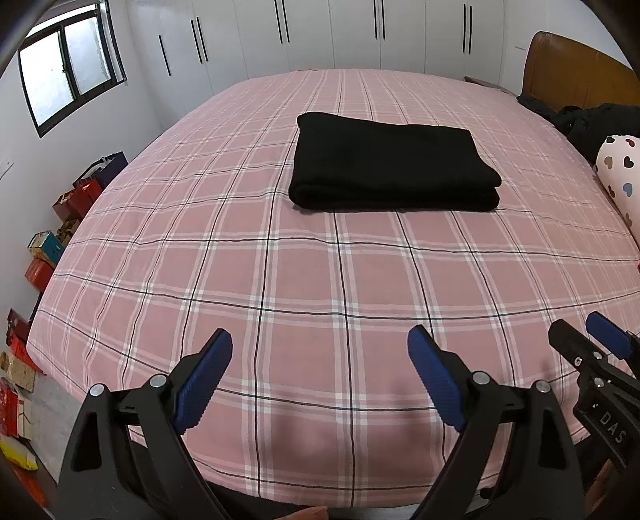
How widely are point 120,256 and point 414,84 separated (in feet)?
3.448

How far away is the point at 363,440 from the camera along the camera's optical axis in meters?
0.151

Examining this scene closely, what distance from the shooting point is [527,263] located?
0.703ft

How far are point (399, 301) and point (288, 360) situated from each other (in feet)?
0.374

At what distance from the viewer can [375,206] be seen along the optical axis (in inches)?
11.79

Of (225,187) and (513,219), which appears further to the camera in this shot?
(225,187)

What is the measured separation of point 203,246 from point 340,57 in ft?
7.023

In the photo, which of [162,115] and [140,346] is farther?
[162,115]

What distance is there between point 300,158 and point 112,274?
32.8 centimetres

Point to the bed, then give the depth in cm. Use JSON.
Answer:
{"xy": [279, 280], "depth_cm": 24.9}

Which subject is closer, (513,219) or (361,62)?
(513,219)

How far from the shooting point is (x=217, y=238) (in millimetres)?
293

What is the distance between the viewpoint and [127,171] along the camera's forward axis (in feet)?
1.606

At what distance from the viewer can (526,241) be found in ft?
0.769

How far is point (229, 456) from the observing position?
0.142 meters

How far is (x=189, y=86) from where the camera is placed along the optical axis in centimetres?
173.0

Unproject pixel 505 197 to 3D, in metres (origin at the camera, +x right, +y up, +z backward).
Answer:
(0.284, 0.101, -0.287)

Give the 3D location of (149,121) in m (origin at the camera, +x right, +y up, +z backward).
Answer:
(-1.912, 1.622, -1.971)

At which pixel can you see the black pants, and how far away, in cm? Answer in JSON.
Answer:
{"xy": [394, 168], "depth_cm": 29.2}
